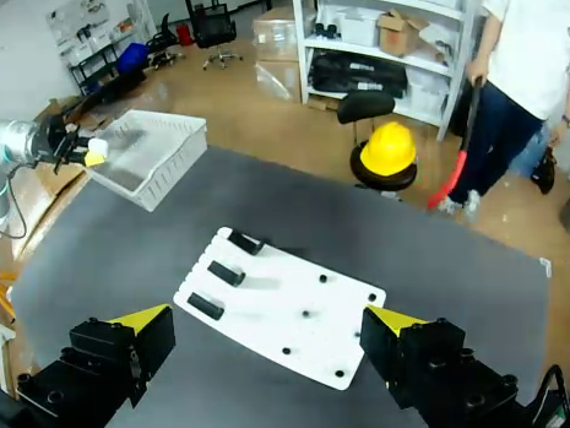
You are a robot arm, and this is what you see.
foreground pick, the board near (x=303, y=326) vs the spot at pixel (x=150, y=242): the board near (x=303, y=326)
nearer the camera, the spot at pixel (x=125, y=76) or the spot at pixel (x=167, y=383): the spot at pixel (x=167, y=383)
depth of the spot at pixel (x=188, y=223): 0.477 m
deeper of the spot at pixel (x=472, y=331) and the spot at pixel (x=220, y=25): the spot at pixel (x=220, y=25)
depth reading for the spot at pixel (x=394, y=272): 0.384 m
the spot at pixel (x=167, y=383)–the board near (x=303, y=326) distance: 0.229 m
